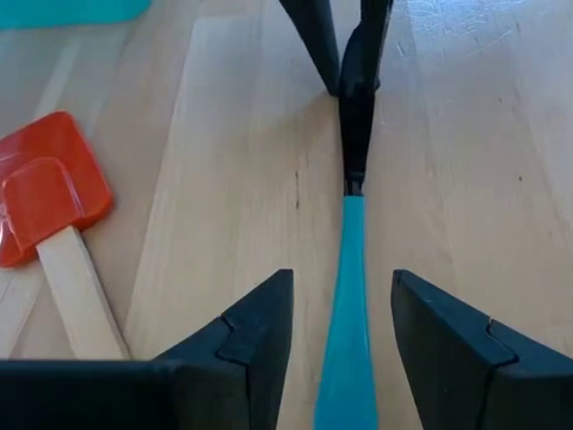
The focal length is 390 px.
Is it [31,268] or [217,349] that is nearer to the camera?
[217,349]

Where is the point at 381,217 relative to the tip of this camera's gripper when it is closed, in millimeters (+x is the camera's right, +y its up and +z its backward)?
(27, 19, -64)

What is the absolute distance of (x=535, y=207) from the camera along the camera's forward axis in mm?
162

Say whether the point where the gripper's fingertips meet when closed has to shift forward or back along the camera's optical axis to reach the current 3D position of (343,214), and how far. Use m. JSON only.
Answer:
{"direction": "forward", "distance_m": 0.068}

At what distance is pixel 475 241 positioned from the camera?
16.0cm

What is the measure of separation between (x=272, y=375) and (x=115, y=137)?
193 mm

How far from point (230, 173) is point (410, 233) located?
0.093m

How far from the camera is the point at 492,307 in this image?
5.75 inches

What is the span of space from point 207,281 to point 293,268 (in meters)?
0.039

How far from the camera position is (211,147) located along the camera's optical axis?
0.689 ft

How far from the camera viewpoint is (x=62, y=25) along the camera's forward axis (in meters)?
0.291

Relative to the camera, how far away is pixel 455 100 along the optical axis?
0.645 feet

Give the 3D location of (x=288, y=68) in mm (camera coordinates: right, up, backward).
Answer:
(1, 86, -229)

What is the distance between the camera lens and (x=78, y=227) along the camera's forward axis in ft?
0.642

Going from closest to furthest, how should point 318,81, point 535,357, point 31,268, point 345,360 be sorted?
point 535,357
point 345,360
point 31,268
point 318,81

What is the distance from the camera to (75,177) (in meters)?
0.207

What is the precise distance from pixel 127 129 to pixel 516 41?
0.226 metres

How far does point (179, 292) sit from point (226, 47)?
16.0cm

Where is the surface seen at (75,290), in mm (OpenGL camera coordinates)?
(-95, -34, -177)

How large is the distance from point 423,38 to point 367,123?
7.4 cm

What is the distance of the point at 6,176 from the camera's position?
21.4 cm

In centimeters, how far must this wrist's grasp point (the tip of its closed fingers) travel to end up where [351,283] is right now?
4.8

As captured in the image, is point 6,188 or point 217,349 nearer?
point 217,349

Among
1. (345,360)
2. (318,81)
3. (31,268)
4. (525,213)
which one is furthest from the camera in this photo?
(318,81)

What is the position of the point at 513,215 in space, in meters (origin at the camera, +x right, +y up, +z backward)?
(0.099, 0.000, -0.162)

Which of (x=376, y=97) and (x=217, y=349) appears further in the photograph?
(x=376, y=97)

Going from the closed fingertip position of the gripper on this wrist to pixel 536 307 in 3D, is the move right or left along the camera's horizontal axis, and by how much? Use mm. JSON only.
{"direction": "right", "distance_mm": 81}
